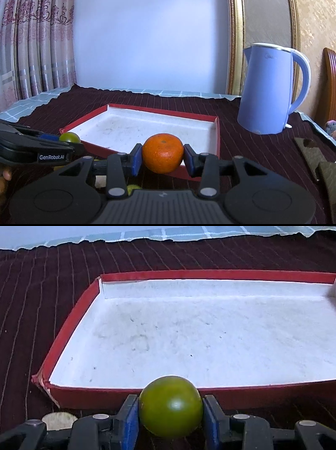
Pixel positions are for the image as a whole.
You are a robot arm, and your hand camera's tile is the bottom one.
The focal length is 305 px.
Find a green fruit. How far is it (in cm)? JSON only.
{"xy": [171, 406], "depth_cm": 13.0}
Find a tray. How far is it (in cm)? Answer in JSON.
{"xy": [255, 396], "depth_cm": 21.1}
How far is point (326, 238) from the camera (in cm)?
55.7
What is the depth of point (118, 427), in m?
0.106
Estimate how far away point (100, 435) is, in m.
0.098
